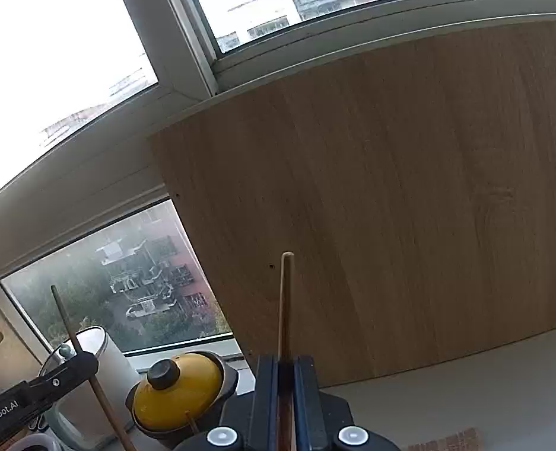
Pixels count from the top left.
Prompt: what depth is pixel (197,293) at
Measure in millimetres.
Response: Approximately 643 millimetres

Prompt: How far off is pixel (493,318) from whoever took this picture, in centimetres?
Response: Approximately 41.9 centimetres

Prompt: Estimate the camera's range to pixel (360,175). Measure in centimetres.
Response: Approximately 39.7 centimetres

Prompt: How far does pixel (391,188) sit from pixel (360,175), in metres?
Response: Approximately 0.038 metres

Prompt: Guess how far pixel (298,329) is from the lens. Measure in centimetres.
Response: Approximately 47.5 centimetres

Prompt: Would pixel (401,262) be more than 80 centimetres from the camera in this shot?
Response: No

